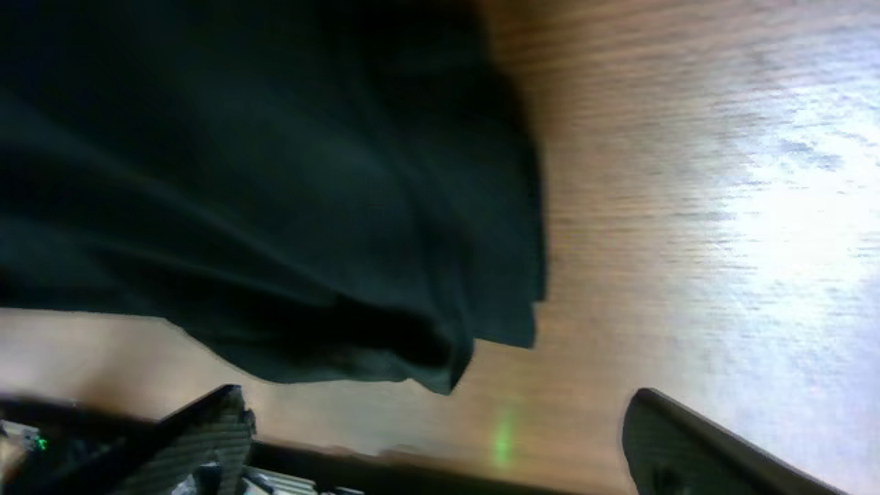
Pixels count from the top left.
Prompt: How far forward until the jaws are level with the garment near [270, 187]?
Response: 5.0 centimetres

Prompt: Quick one: in the hand's frame, is the garment up or down from the tool line, and how far?
Response: up: 3.4 centimetres

Prompt: how much left or right till im lined up with the garment
Response: left: 4.7 centimetres

